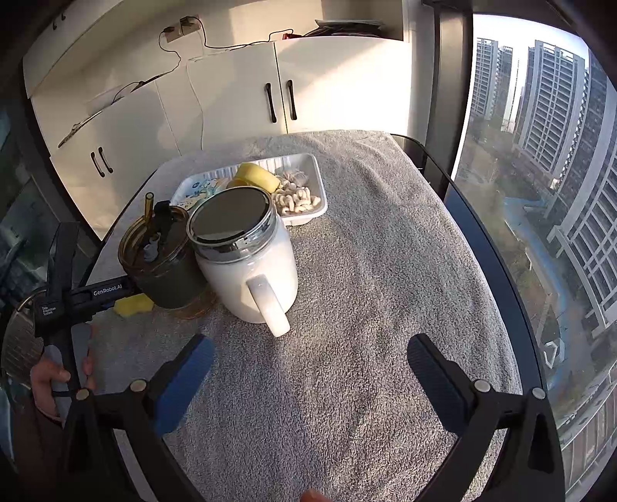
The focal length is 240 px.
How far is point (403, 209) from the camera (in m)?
0.332
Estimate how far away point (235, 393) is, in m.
0.199
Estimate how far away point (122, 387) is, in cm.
19.7
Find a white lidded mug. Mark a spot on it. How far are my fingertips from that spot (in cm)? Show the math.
Where the fingertips would meet: at (310, 333), depth ≈ 12.9 cm
White lidded mug: at (247, 259), depth ≈ 17.3 cm
Ahead = object depth - fingertip depth = 17.3 - 12.9 = 4.4 cm
Right of the fingertips ≈ -4.7 cm
Down from the fingertips ≈ -4.3 cm
Straight-line distance = √(ahead² + right² + down²) = √(4.4² + (-4.7)² + (-4.3)²) = 7.7 cm
